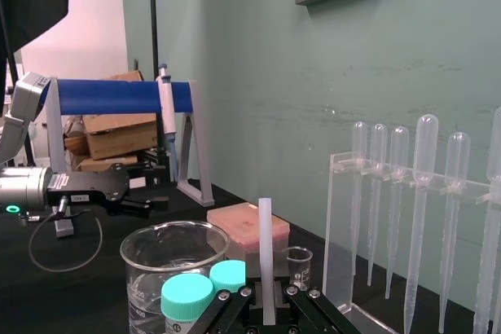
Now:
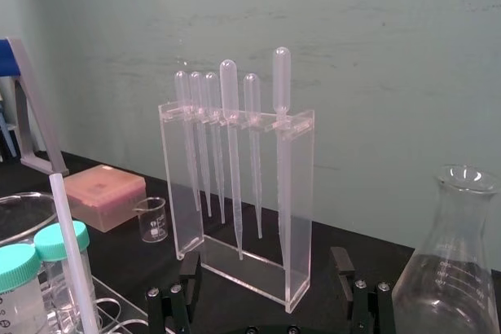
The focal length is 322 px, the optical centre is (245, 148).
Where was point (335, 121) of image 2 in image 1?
out of view
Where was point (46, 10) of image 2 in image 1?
[212, 59]
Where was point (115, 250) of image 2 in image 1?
hidden
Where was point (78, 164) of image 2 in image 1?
[221, 196]
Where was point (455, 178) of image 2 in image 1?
out of view
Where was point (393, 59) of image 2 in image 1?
out of view
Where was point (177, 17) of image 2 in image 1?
[332, 67]
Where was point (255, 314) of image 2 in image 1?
out of view
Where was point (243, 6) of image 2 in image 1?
[407, 58]
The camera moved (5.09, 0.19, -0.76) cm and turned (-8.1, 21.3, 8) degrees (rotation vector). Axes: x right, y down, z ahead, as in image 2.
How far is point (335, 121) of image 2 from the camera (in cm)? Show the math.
Match in image 1: out of view, so can't triangulate
Depth ~ 66.5 cm
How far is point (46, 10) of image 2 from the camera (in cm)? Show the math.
Match in image 1: (212, 59)
Lens distortion: small
Without the rotation = (212, 59) rotated by (8.1, -21.3, -8) degrees = (55, 8)
Shift in x = 55 - 46 = 9 px, too small to triangulate
Depth ~ 114.4 cm
